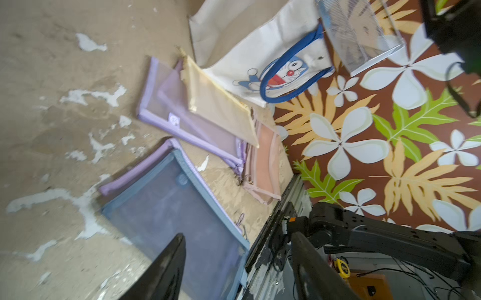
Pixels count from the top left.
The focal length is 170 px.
Input: To make more packing room between the gripper and the purple pouch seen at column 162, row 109, which direction should the purple pouch be pushed, as seen from the camera, right or left?
Output: Left.
Input: Which sideways error, left or right from the camera's view, does the purple pouch have when the gripper is the reference?
Output: Left.
